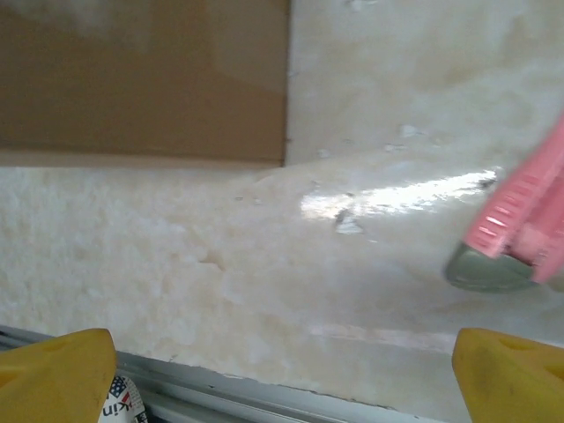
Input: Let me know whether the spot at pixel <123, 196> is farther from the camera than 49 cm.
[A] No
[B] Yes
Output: A
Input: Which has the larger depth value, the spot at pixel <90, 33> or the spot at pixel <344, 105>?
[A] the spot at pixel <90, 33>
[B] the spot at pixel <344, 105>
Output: B
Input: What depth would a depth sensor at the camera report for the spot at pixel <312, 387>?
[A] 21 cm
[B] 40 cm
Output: A
